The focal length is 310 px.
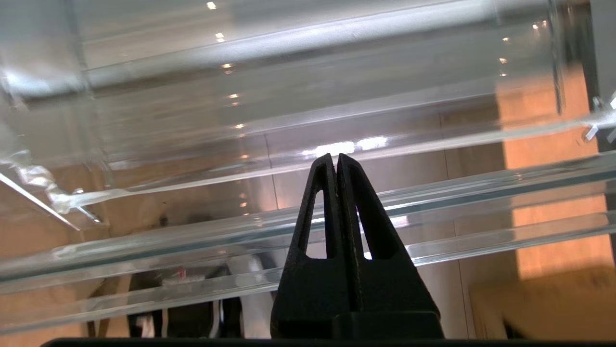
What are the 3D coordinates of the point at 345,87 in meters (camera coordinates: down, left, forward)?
(-0.073, -0.031, 0.261)

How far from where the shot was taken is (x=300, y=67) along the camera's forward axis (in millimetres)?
256

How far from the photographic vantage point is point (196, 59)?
252 mm

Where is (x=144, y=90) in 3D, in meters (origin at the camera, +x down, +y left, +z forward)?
(-0.071, 0.138, 0.262)

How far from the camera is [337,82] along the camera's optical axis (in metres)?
0.259

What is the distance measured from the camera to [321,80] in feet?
0.850

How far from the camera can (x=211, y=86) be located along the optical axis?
263 millimetres

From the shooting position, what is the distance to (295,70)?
0.257 meters

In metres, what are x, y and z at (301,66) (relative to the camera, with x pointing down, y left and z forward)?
(-0.089, 0.005, 0.256)

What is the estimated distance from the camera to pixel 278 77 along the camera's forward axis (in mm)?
259

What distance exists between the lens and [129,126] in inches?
10.39

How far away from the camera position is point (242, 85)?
0.262m
